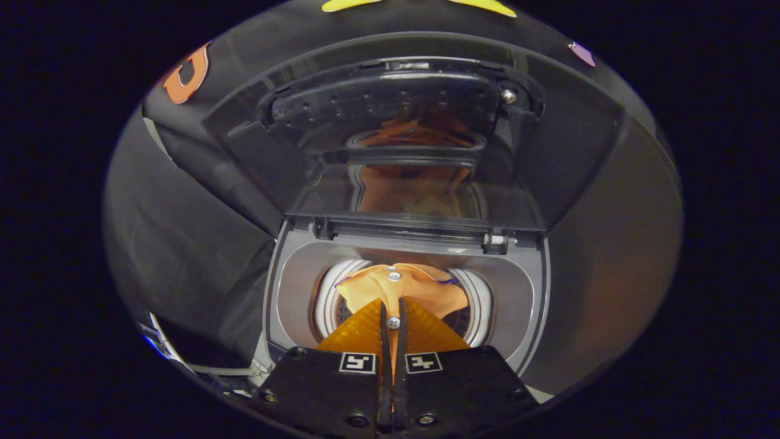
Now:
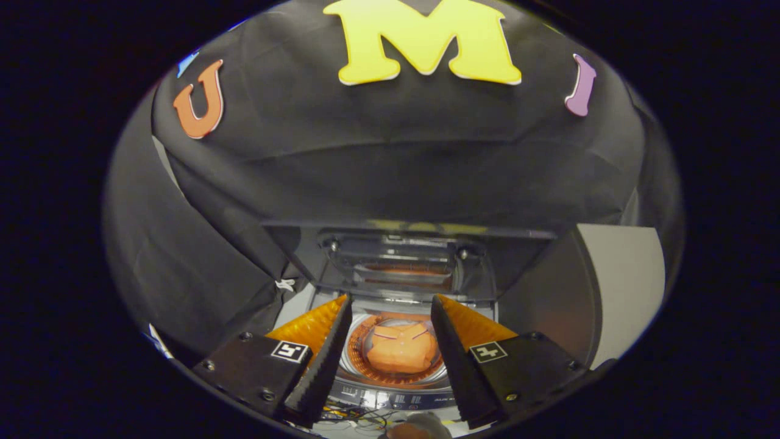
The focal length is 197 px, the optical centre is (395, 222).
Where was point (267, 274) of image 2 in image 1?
[264, 232]
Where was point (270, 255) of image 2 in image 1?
[263, 206]
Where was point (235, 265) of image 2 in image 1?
[229, 226]
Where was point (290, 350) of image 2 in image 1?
on the gripper
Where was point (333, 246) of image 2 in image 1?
[276, 106]
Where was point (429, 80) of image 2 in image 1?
out of view
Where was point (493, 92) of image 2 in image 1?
out of view
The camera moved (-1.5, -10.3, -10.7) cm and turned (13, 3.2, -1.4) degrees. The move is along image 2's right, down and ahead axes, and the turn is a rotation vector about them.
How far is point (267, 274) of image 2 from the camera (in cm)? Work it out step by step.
In image 1: (264, 232)
Lens distortion: too large to triangulate
Depth ≈ 94.7 cm
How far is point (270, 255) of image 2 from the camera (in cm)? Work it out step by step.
In image 1: (263, 206)
Lens distortion: too large to triangulate
Depth ≈ 91.6 cm
